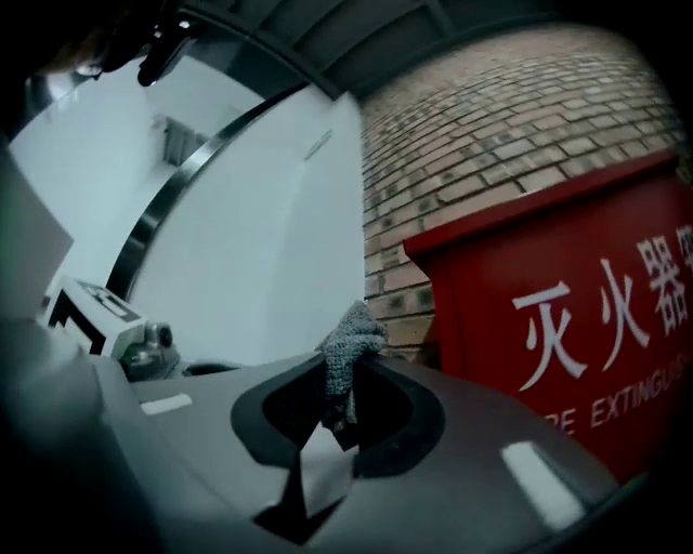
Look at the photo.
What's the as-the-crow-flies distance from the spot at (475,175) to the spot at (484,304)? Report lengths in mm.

around 395mm

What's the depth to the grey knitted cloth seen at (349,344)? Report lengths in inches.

around 3.6in

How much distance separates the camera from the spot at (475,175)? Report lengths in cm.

around 29.6cm

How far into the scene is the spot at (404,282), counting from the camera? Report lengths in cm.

around 35.8cm

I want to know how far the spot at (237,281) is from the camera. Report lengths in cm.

around 32.3cm

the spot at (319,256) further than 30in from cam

no

